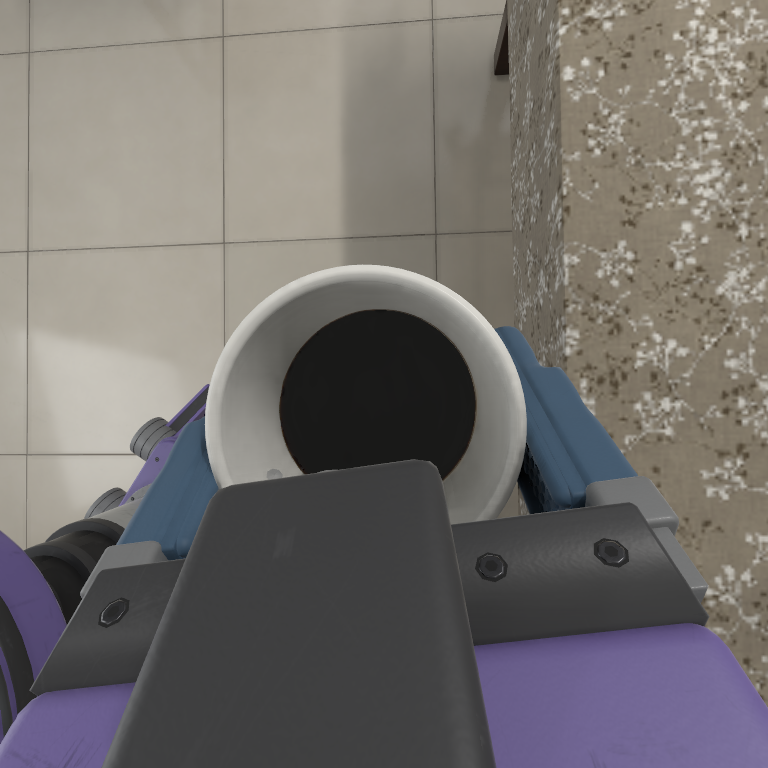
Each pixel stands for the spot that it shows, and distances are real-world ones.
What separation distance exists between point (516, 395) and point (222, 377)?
7.2 centimetres

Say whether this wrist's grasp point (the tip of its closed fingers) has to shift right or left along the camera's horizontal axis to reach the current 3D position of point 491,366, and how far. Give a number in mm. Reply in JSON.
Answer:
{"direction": "right", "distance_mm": 31}

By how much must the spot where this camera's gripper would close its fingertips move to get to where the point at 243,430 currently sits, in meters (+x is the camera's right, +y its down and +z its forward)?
(-0.037, 0.015, -0.037)

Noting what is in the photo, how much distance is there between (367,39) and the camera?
1.20 m

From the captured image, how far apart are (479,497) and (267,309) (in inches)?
2.84

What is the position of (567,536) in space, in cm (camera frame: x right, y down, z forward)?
(2.9, 2.4, 6.7)

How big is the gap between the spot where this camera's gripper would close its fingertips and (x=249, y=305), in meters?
1.14

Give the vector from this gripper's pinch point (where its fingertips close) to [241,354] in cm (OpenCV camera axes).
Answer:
(-3.3, -0.6, -5.0)

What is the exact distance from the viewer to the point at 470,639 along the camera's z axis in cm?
3.9

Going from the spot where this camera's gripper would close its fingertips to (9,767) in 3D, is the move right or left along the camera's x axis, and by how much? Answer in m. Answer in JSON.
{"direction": "left", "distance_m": 0.043}

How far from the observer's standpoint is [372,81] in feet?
3.92

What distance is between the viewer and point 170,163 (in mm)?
1237

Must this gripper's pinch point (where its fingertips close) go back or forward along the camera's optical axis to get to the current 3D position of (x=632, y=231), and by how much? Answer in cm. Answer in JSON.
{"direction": "forward", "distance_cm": 24.3}

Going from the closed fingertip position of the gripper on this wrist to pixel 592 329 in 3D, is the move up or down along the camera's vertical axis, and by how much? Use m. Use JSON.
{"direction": "up", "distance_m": 0.050}

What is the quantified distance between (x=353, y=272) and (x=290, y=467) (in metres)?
0.07

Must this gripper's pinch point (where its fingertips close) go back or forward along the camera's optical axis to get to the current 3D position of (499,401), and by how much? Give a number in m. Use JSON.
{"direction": "back", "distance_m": 0.046}

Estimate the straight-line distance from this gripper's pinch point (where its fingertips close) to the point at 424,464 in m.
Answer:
0.10

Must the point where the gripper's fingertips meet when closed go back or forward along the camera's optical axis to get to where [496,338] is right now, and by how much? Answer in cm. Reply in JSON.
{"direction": "back", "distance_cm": 5.8}

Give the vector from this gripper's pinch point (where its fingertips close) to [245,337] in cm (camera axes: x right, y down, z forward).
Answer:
(-3.1, -1.0, -5.3)

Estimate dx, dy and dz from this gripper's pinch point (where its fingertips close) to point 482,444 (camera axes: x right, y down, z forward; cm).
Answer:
(3.4, 2.0, -2.6)
